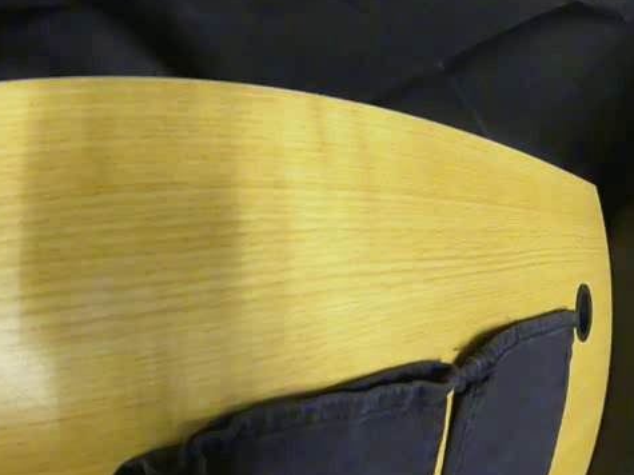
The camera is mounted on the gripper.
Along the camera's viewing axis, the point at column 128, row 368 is 11.7cm out.
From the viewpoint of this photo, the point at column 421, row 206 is 21.0cm away.
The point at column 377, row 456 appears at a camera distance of 17.1cm.
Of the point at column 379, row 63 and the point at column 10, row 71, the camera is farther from the point at column 10, row 71.
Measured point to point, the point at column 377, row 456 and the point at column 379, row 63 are 54.7cm apart.
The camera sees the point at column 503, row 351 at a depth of 23.7cm.
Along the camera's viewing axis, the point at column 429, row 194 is 21.6cm out.
